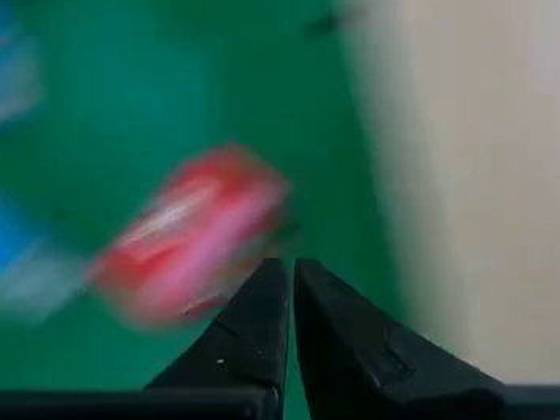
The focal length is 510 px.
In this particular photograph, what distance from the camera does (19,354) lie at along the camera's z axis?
33.5 centimetres

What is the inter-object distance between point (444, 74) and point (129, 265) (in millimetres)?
269

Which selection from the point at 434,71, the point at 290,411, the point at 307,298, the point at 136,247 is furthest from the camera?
the point at 434,71

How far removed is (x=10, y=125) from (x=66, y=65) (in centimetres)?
6.5

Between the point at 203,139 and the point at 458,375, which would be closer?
the point at 458,375

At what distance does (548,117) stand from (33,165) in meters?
0.37

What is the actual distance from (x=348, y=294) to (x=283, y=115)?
298mm

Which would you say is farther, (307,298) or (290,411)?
(290,411)

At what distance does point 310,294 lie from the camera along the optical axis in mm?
87

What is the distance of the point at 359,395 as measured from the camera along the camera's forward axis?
6.5 cm

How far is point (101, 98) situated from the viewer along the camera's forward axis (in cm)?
38.7

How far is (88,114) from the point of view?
38.4 cm

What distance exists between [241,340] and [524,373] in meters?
0.30

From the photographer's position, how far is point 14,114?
1.241 feet

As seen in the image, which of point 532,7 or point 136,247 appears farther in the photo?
point 532,7

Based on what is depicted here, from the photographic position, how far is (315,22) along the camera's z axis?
0.39 m

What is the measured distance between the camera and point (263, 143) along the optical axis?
1.206 feet

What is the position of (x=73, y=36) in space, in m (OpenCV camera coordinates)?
(-0.170, -0.142, 0.406)

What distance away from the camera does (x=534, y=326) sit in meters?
0.32

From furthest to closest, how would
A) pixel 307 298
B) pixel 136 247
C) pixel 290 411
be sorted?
1. pixel 290 411
2. pixel 136 247
3. pixel 307 298

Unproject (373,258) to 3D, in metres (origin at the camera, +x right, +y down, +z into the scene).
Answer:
(0.060, 0.032, 0.339)

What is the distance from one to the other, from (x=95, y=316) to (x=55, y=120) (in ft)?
0.51

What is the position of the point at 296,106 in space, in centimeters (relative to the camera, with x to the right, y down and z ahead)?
(1.1, -7.6, 37.4)
